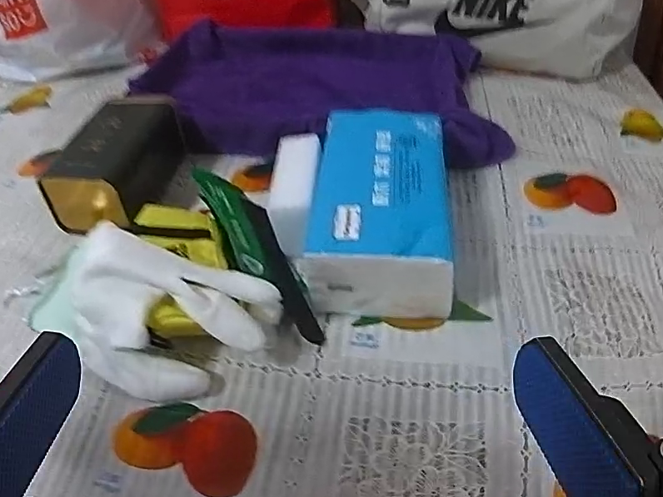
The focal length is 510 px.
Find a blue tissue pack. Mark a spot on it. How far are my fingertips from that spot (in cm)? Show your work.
Where the fingertips would meet: at (301, 332), depth: about 12.9 cm
Blue tissue pack: at (376, 235), depth: about 29.4 cm
Forward = object depth - fingertip depth = 29.4 - 12.9 = 16.5 cm
Right of the fingertips: about 4.5 cm
Down from the fingertips: about -1.1 cm
Distance = sqrt(forward^2 + right^2 + down^2) = sqrt(16.5^2 + 4.5^2 + (-1.1)^2) = 17.1 cm
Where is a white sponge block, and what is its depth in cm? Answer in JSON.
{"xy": [297, 152], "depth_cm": 37.7}
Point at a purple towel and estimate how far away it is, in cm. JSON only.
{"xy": [242, 88], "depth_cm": 56.1}
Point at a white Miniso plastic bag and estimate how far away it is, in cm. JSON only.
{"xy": [57, 9], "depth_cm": 55.8}
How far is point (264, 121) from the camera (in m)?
0.44
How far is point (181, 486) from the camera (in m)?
0.24
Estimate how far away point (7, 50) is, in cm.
61.4
